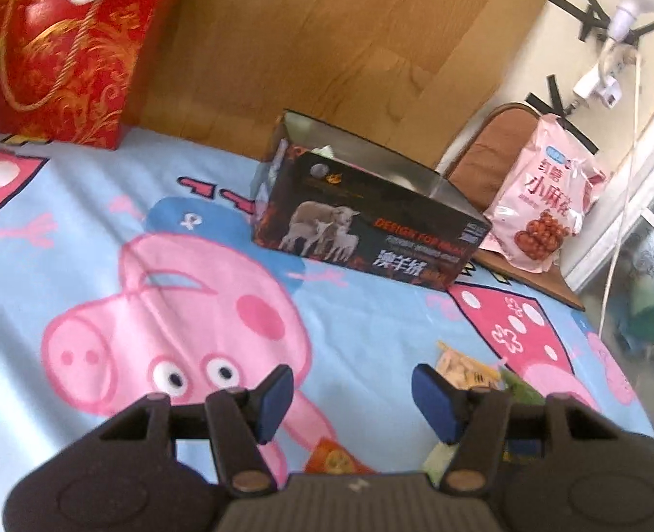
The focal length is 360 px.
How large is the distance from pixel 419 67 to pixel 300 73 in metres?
0.15

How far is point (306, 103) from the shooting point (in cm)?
42.0

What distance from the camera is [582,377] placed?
1.149 ft

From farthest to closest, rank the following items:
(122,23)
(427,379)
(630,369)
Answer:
(630,369) → (122,23) → (427,379)

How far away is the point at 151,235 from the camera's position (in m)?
0.23

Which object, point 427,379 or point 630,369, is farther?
point 630,369

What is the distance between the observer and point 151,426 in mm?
75

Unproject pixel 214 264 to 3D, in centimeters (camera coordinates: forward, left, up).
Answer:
(23.7, 7.6, 0.2)

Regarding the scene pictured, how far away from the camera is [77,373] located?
13.5 centimetres

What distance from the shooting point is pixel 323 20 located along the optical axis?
0.35 meters

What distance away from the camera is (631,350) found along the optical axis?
21.01 inches

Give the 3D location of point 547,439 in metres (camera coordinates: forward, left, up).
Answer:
(0.064, -0.050, -0.039)

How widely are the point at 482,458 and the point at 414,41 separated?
0.45 metres

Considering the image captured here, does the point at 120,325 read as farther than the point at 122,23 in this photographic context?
No

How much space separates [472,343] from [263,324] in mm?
191

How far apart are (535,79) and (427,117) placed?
19.6 centimetres

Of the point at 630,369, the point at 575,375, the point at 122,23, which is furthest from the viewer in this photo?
the point at 630,369

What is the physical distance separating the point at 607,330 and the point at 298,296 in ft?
2.34

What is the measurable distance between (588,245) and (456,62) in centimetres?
53.2

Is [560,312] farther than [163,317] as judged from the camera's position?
Yes

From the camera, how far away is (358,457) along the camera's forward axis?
170 millimetres

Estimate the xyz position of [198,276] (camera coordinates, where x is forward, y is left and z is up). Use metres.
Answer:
(0.222, 0.083, -0.006)

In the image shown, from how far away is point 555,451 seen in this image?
2.20 inches
